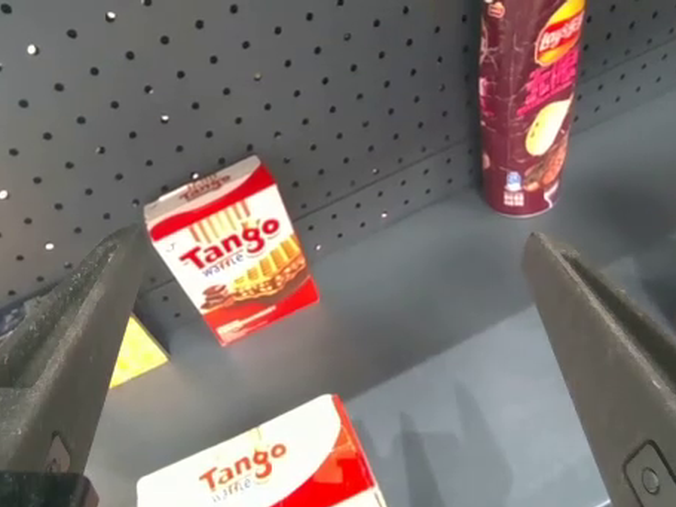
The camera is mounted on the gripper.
Prompt: vertically in the picture, does the cracker box at column 225, row 238 go down or up to reach the can at column 531, row 28?
Response: Up

Prompt: Direction check: does moving the cracker box at column 225, row 238 to the can at column 531, row 28 mean going left or right in the image?
Response: Right

Prompt: Suppose the fingers open to 12 centimetres. Is the cracker box at column 225, row 238 too wide to slip between them? Yes or no?
Response: No

